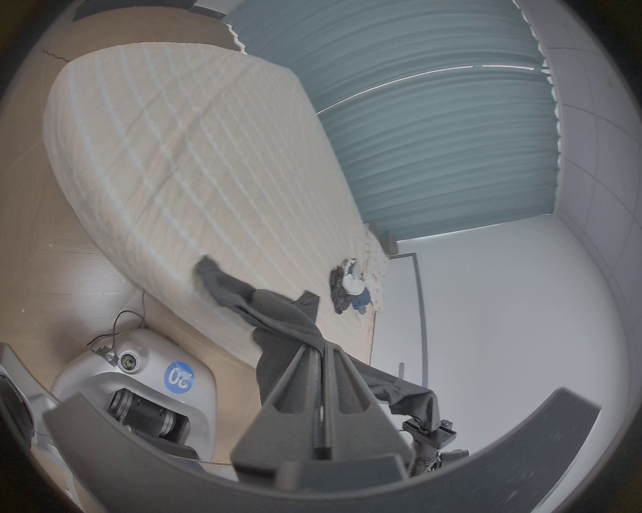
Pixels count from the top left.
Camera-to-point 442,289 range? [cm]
136 cm

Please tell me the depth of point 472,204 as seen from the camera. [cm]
150 cm

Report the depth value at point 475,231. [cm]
161 cm

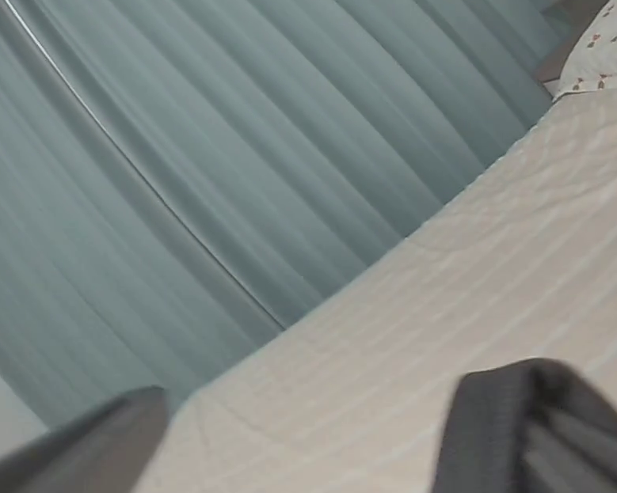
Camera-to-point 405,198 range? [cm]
146 cm

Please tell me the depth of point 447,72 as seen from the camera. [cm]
130 cm

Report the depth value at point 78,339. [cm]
188 cm

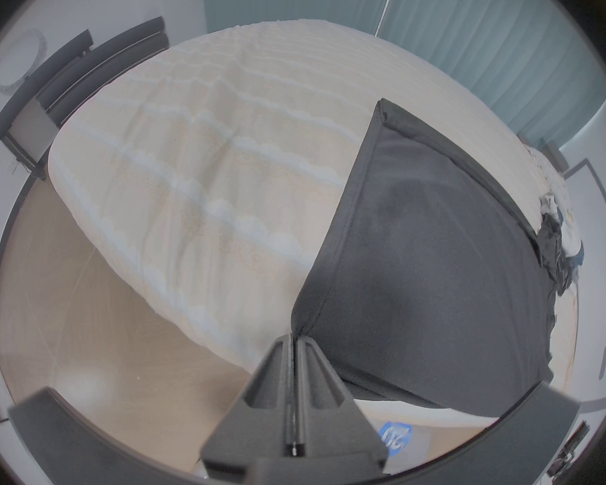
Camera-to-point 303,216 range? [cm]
14 cm

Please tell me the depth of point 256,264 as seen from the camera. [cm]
12 cm

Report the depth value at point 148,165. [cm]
13 cm

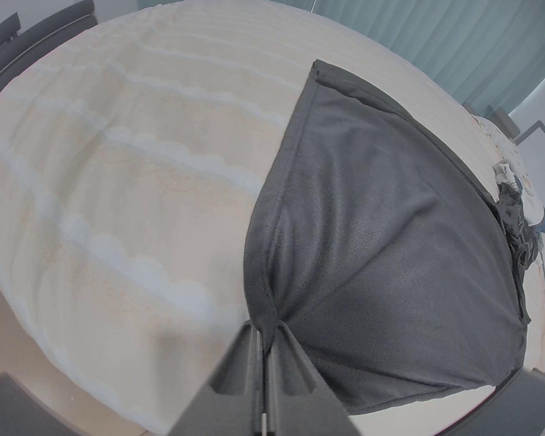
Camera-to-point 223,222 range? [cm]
10 cm

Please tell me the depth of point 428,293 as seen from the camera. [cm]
11 cm

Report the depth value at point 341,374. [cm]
9 cm

